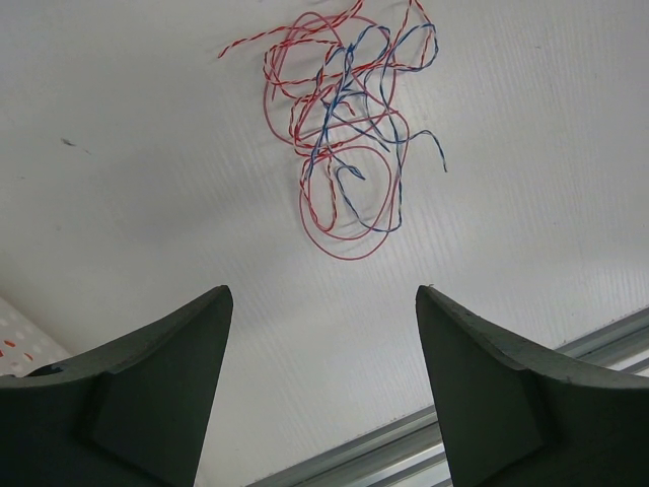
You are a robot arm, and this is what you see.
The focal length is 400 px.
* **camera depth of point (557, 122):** 263 mm
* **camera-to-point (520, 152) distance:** 266 mm
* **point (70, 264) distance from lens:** 247 mm
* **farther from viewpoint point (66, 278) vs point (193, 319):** point (66, 278)
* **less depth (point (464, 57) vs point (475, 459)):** point (475, 459)
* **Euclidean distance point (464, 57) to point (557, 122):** 81 mm
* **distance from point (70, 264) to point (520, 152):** 301 mm
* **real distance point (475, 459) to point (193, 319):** 80 mm
